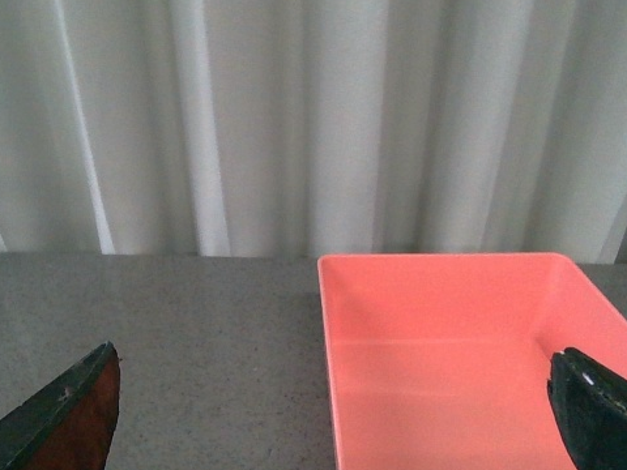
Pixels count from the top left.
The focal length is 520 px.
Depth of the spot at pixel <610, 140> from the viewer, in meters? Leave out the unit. 0.632
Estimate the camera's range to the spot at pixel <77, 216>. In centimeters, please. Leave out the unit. 70.2
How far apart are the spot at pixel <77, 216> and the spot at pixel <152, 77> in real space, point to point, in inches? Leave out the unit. 8.9
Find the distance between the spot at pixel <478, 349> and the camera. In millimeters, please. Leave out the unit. 542
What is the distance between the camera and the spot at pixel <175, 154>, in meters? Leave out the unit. 0.663
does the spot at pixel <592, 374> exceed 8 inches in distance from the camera No
